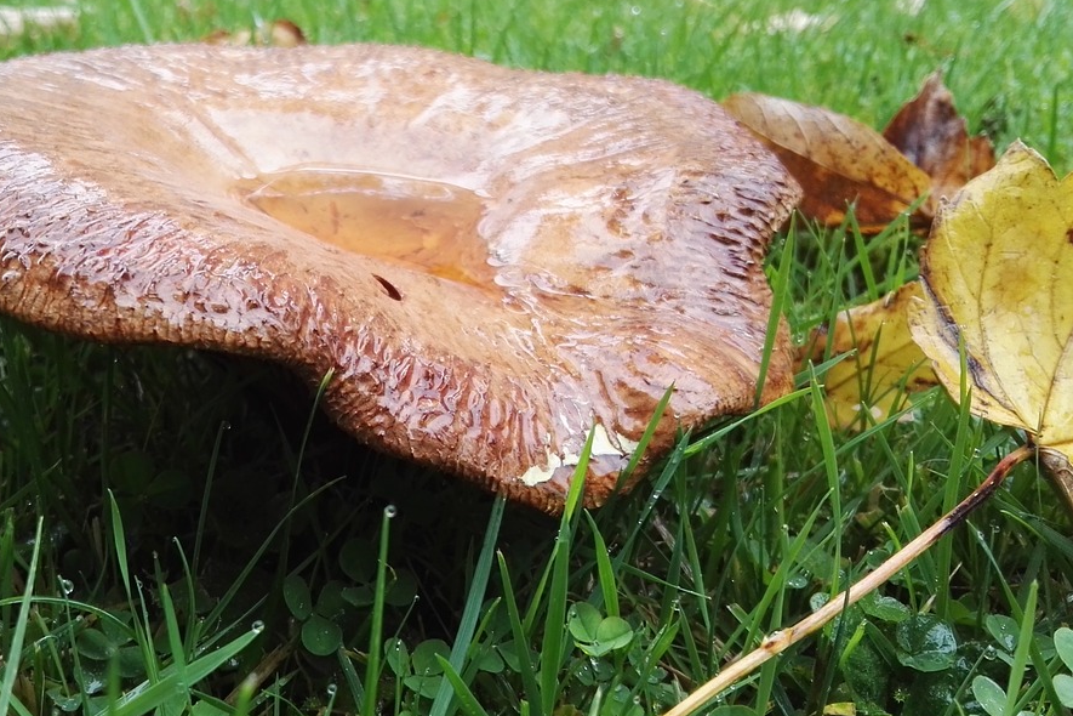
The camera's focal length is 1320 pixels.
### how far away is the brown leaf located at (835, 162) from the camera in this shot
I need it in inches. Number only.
10.1

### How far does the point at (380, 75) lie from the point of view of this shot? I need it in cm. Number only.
23.7

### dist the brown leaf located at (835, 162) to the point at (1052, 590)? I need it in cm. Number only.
10.3

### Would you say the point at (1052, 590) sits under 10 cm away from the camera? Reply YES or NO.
NO.

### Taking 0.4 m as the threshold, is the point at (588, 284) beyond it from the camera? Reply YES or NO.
NO.

